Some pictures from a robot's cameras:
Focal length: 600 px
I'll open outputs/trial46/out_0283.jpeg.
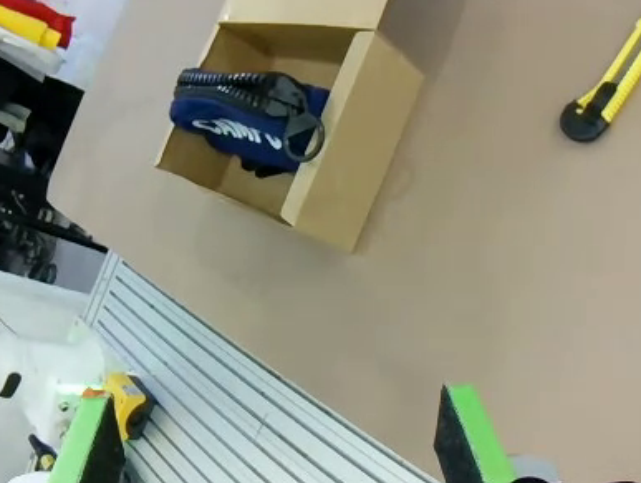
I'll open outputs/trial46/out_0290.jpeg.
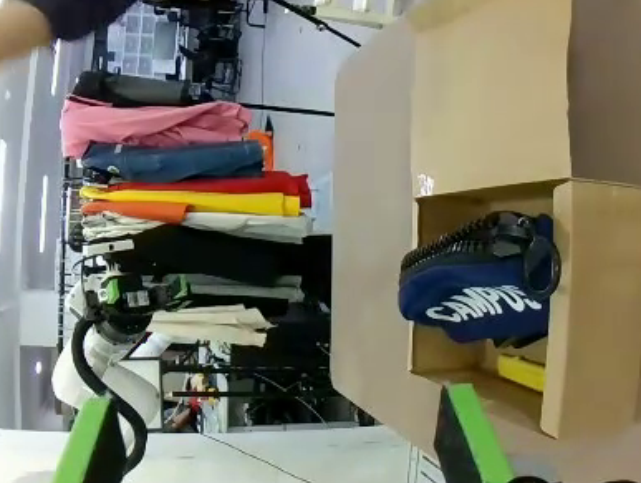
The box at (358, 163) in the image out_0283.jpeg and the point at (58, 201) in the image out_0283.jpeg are 67.2 cm apart.
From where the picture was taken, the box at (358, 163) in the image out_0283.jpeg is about 52.0 cm away.
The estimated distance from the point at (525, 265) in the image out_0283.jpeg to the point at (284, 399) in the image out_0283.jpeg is 39.0 cm.
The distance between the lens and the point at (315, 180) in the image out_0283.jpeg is 48.9 cm.
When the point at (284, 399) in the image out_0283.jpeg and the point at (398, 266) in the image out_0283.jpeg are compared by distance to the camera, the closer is the point at (398, 266) in the image out_0283.jpeg.
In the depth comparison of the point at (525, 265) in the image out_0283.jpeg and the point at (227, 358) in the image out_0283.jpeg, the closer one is the point at (525, 265) in the image out_0283.jpeg.
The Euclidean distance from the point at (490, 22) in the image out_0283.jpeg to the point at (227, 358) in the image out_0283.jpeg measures 54.6 cm.
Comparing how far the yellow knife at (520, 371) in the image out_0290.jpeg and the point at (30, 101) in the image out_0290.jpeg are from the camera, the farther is the point at (30, 101) in the image out_0290.jpeg.
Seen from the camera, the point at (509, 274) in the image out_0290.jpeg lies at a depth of 42.8 cm.
